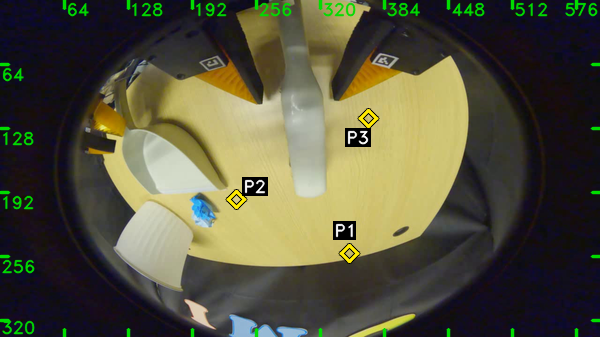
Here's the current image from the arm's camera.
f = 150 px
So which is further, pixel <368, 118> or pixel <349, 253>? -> pixel <349, 253>
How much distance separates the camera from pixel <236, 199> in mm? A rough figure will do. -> 253
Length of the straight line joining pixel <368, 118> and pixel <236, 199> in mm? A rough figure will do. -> 262
